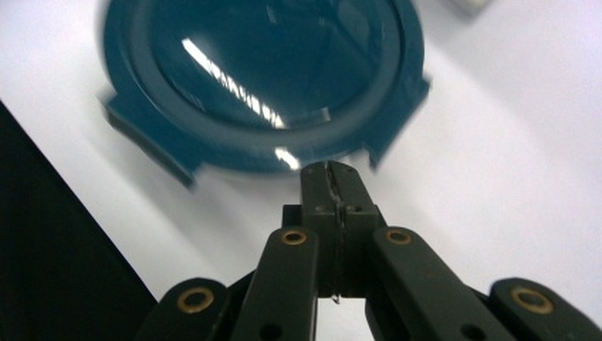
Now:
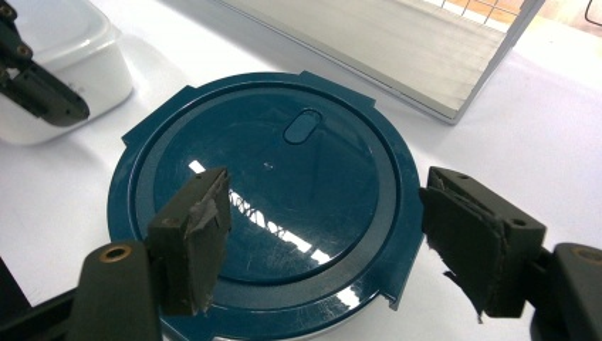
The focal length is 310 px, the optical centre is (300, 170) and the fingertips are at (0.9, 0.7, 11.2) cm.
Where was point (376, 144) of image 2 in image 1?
[392, 29]
